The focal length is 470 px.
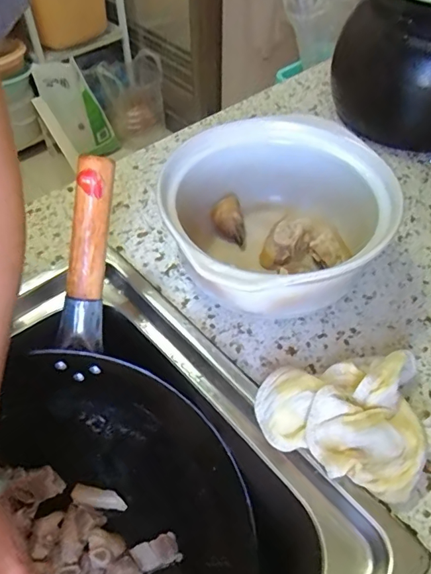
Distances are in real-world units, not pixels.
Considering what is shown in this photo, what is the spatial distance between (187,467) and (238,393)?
4.85 inches

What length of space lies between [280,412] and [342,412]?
0.05 m

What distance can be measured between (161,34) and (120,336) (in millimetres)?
1578

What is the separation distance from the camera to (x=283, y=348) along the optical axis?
1.380ft

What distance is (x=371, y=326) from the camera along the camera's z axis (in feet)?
1.43

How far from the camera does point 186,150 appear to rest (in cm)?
44.1

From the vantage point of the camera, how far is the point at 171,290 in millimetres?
463

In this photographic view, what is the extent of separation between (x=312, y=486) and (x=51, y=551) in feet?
0.90

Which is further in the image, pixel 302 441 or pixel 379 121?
pixel 379 121

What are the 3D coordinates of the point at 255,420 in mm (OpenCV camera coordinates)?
(32, 107, 377)

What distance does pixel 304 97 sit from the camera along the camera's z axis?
0.70 meters

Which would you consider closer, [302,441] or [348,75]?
[302,441]

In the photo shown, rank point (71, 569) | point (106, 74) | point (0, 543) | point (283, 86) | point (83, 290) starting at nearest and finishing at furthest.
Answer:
1. point (0, 543)
2. point (83, 290)
3. point (71, 569)
4. point (283, 86)
5. point (106, 74)

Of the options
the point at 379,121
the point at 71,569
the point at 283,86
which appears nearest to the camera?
the point at 71,569

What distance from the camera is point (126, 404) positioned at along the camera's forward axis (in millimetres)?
466

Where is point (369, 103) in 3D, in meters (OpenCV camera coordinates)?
(0.190, -0.227, 0.590)

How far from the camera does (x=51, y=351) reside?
422 mm

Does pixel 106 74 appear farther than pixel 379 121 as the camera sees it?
Yes

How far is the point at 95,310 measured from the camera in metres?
0.43

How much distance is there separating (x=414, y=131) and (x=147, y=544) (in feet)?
1.87

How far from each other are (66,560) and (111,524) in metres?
0.05

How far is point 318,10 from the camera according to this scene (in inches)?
29.08

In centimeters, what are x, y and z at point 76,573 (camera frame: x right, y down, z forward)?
(-13.7, 28.3, 46.1)
